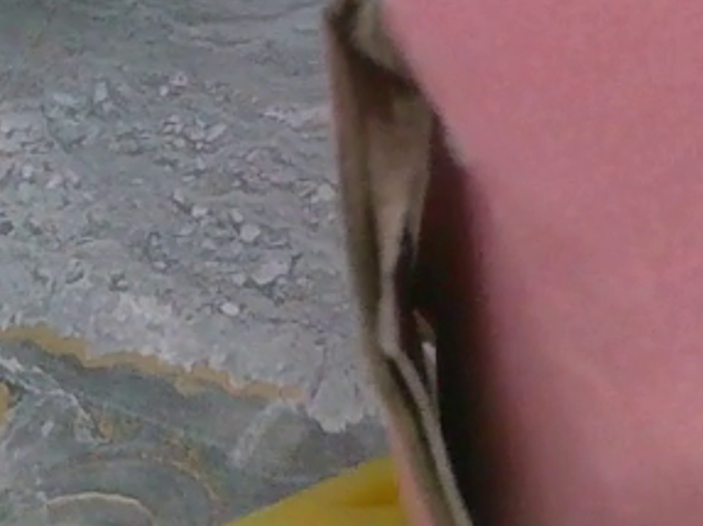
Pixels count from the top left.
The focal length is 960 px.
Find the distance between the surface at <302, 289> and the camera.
6.5 in
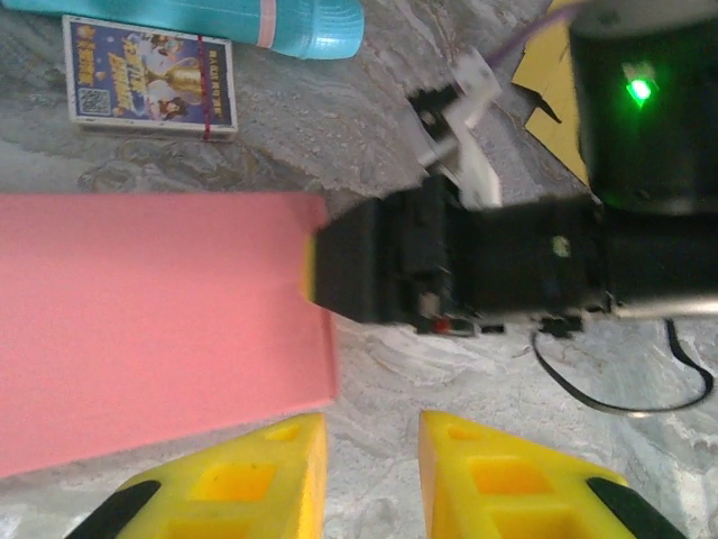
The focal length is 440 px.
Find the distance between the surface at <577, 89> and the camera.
5.4 in
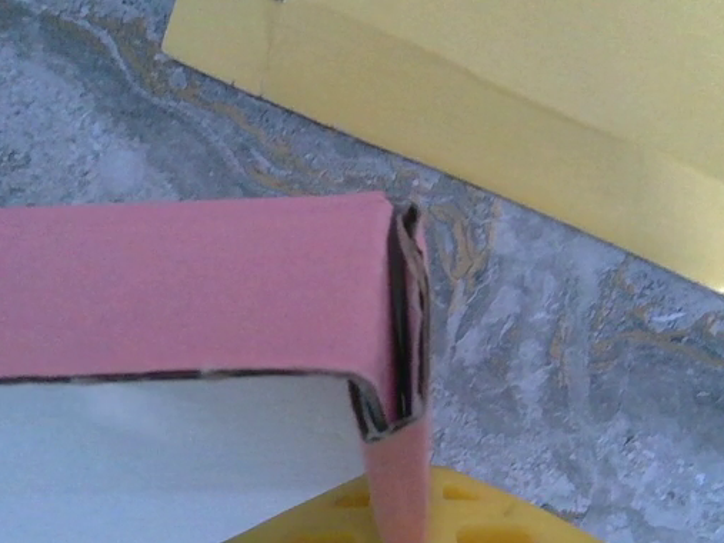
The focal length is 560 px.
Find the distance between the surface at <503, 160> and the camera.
6.0 in
